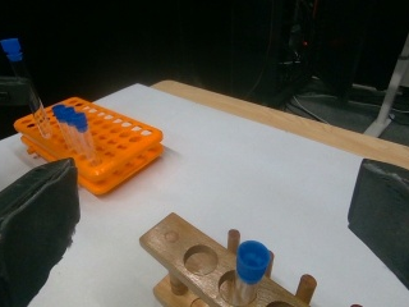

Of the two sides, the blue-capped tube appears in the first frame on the left.
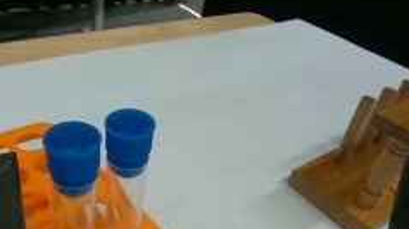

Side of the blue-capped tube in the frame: left.
